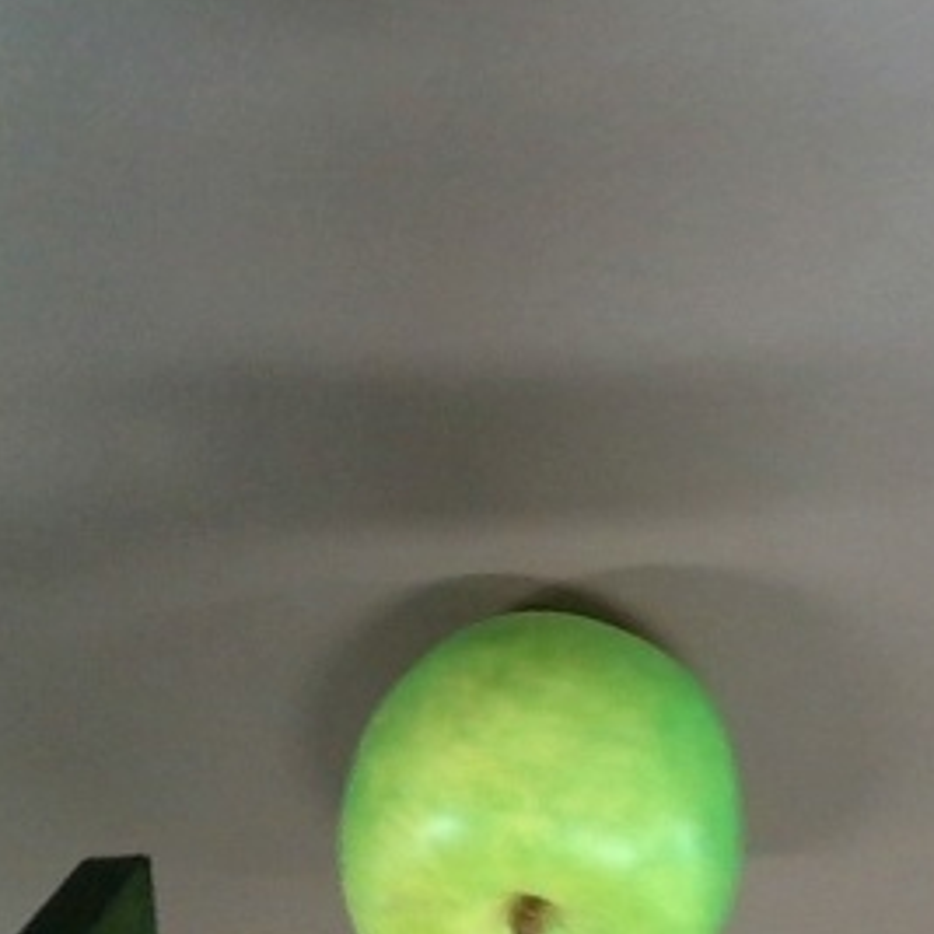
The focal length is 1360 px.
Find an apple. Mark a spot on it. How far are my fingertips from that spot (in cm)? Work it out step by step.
Where the fingertips would meet: at (555, 876), depth ≈ 16.4 cm
Apple: at (540, 816), depth ≈ 24.7 cm
Forward = object depth − fingertip depth = 24.7 − 16.4 = 8.3 cm
Right of the fingertips ≈ -0.8 cm
Down from the fingertips ≈ 2.0 cm
Total distance = √(forward² + right² + down²) = √(8.3² + (-0.8)² + 2.0²) = 8.6 cm
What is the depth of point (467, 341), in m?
0.277
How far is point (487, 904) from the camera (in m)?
0.252
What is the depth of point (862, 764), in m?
0.316
